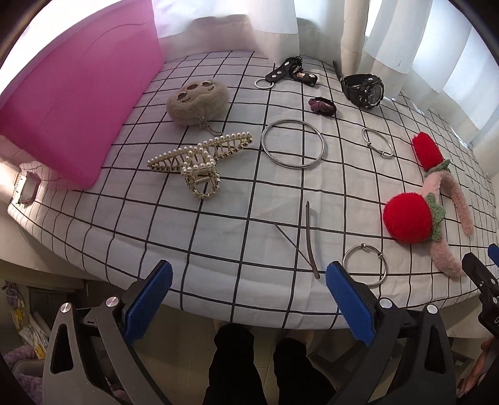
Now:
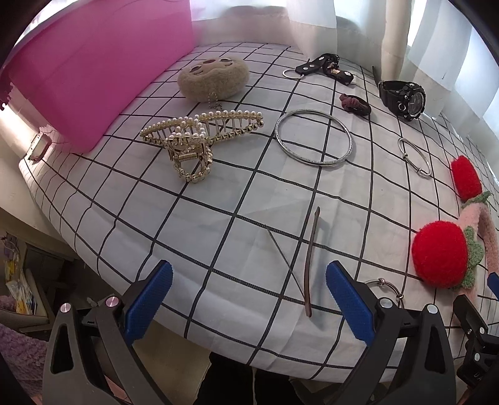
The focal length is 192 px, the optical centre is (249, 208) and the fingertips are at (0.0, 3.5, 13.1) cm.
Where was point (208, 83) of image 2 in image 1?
[198, 109]
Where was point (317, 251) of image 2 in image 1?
[313, 232]
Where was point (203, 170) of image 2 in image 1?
[214, 189]
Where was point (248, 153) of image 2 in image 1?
[245, 167]
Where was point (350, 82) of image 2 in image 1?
[314, 83]
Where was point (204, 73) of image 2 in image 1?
[192, 100]
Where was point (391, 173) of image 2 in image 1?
[359, 161]
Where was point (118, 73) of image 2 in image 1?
[104, 107]
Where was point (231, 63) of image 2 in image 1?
[213, 86]
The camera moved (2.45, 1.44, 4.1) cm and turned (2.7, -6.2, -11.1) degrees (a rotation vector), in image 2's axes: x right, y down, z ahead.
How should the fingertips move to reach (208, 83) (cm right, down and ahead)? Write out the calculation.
Same point in image 1: (198, 109)
Lens distortion: too large to triangulate
Estimated depth ≈ 15.4 cm
Right of the camera ≈ -4.0 cm
Down from the camera ≈ -12.1 cm
Offset = (right, down, depth) - fingertips = (-4.0, -12.1, 15.4) - (0.0, 3.5, 13.1) = (-4.0, -15.6, 2.3) cm
Would closing now pinch that exact spot? no
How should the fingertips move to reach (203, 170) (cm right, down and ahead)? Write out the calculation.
Same point in image 1: (214, 189)
Lens distortion: small
Corrected for the turn = (214, 189) rotated by (-2.7, 6.2, 11.1) degrees = (238, 194)
Shift in x = 238 - 203 = 35 px
Pixels from centre = 238 - 249 = -11 px
Depth = (focal length * move right - pixels from centre * move ahead) / shift = (192 * 2.45 - (-11) * 4.1) / 35 = (470.4 - (-45.1)) / 35 = 515.5 / 35 = 14.7 cm
Right of the camera ≈ -3.7 cm
Down from the camera ≈ -3.0 cm
Offset = (right, down, depth) - fingertips = (-3.7, -3.0, 14.7) - (0.0, 3.5, 13.1) = (-3.7, -6.5, 1.6) cm
Would closing now pinch that exact spot? no
